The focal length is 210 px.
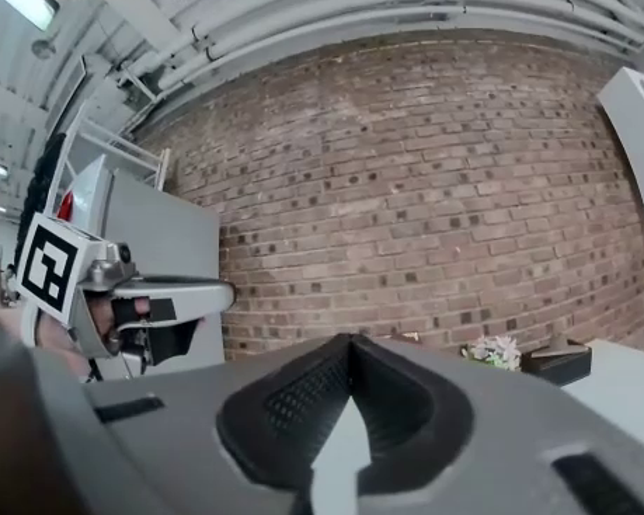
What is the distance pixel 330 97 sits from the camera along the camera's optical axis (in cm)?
89.5

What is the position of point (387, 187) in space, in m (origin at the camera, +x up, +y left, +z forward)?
(0.277, -0.259, 0.778)

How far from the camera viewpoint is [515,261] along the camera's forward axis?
603mm

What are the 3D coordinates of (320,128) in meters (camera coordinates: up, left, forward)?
(0.609, 0.019, 0.894)

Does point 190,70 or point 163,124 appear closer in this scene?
point 190,70

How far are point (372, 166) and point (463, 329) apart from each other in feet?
2.399

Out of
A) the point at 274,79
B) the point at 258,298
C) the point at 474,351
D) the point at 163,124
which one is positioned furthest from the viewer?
the point at 163,124

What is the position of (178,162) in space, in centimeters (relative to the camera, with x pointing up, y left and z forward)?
(60.2, 97.6, 121.1)

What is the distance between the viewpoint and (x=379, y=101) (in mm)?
811

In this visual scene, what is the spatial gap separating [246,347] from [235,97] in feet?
4.782

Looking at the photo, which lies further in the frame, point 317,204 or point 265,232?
point 265,232

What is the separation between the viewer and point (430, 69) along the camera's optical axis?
736 mm

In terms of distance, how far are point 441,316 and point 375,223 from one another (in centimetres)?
42.6

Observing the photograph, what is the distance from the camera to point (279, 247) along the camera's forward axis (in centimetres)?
90.7

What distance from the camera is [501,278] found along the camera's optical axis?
620 mm

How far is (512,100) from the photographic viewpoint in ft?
1.953

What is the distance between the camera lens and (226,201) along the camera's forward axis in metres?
1.028

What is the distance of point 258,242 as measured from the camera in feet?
3.098

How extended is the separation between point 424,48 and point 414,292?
1.303 m

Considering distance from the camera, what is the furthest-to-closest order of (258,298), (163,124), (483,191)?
(163,124) > (258,298) > (483,191)

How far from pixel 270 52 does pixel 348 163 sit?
43.11 inches

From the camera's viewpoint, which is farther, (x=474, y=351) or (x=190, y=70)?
(x=190, y=70)

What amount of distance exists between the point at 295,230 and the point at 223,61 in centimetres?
120.1
